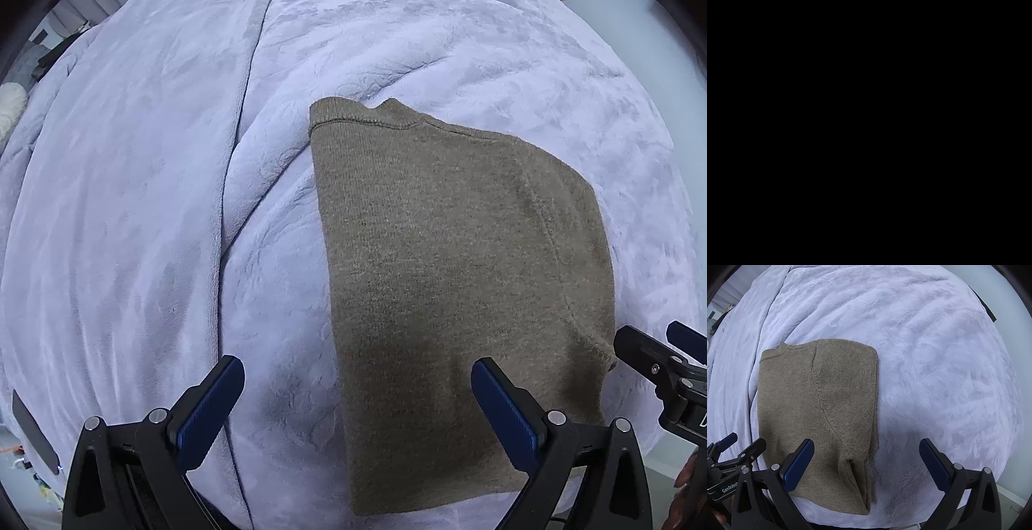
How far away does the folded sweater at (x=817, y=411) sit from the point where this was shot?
~16.5 centimetres
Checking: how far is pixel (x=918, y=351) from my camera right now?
~18.6 centimetres
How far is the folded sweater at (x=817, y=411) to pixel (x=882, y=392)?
~10.0 centimetres
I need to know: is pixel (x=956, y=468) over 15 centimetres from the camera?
No
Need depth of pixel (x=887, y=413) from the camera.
~18.4 centimetres
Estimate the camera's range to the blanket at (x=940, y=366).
~17.9 centimetres
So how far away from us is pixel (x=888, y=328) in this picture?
~19.3 centimetres
